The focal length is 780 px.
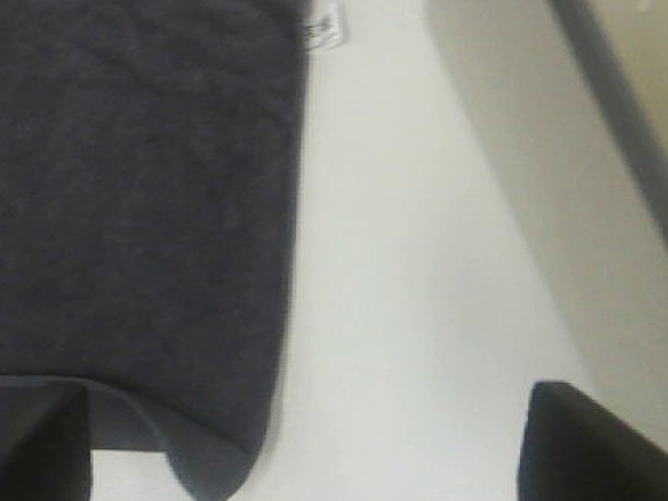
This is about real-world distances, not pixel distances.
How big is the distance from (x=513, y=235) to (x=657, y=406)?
147 mm

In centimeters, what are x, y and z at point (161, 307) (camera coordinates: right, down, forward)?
(-10.2, 3.4, 45.7)

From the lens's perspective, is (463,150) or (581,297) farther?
(463,150)

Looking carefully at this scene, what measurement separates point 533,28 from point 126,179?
26.3cm

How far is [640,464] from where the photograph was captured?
3.70 inches

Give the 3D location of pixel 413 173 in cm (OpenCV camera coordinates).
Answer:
(4.8, -4.7, 47.5)

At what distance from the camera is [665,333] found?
30.2 cm

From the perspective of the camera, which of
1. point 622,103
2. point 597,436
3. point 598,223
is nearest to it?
point 597,436

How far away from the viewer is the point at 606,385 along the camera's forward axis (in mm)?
414

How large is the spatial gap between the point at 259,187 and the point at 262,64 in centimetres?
8.0

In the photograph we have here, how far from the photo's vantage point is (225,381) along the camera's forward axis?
1.469ft

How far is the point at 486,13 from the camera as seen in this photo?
1.196ft

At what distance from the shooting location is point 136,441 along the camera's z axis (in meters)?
0.443

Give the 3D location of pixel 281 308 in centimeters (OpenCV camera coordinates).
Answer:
(-3.1, 3.4, 45.8)

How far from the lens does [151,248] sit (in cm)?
46.4

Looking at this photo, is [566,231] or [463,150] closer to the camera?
[566,231]

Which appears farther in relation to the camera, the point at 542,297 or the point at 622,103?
the point at 542,297

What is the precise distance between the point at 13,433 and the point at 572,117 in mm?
263

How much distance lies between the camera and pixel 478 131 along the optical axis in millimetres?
464

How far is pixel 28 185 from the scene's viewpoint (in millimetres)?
470

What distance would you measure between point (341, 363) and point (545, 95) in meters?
0.199

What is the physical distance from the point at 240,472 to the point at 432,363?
12.5 centimetres

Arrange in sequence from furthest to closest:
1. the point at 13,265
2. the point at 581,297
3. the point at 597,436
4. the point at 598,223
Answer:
the point at 13,265
the point at 581,297
the point at 598,223
the point at 597,436
